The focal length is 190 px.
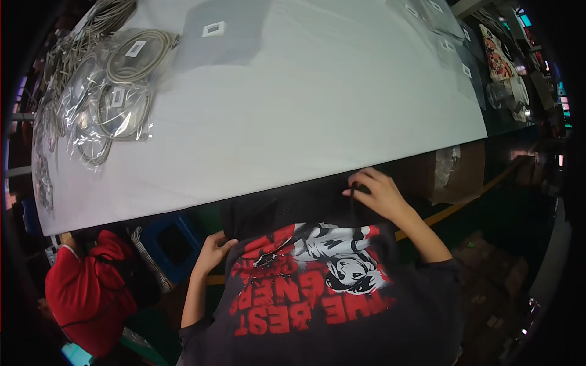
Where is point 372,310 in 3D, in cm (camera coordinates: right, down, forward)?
(9.9, 16.1, 17.0)

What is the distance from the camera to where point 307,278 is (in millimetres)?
234

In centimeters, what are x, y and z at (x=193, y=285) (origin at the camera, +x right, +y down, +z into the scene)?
(-20.9, 22.8, 31.0)

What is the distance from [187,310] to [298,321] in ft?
0.92

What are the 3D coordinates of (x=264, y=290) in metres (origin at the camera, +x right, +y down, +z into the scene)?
(-0.037, 0.155, 0.224)

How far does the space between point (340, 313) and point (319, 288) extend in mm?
47

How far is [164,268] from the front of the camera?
1.935 ft

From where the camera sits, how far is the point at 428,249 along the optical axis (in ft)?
0.81

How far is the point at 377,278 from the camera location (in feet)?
0.70

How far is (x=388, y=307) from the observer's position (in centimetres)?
16.6

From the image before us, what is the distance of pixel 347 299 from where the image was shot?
19.5cm

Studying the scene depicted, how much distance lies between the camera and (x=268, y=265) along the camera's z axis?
0.985ft

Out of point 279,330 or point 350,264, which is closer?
point 279,330

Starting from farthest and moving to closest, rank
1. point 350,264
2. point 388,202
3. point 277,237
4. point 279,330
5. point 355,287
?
point 277,237 → point 388,202 → point 350,264 → point 355,287 → point 279,330

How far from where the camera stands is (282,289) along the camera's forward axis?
0.22m

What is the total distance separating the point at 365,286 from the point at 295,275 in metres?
0.10

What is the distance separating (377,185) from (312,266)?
168 millimetres

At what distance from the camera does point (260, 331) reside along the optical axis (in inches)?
6.79

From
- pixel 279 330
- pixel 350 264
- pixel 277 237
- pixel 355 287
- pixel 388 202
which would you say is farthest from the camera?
pixel 277 237

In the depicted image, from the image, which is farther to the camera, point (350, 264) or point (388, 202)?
point (388, 202)

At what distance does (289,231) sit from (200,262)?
0.680 feet

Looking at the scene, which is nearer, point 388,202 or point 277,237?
point 388,202

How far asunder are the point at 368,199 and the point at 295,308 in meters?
0.21
